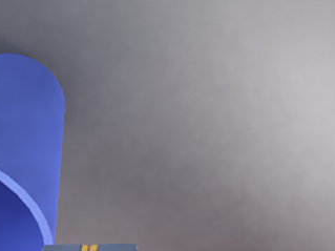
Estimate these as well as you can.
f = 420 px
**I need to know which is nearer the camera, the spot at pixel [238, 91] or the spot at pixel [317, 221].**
spot at pixel [238, 91]

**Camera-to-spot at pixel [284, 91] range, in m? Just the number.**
0.243

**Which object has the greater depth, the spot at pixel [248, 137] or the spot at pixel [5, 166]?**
spot at pixel [248, 137]

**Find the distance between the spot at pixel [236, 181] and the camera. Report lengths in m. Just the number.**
0.271

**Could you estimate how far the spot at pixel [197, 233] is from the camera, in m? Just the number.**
0.290

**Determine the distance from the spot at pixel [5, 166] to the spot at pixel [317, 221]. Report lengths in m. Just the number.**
0.231

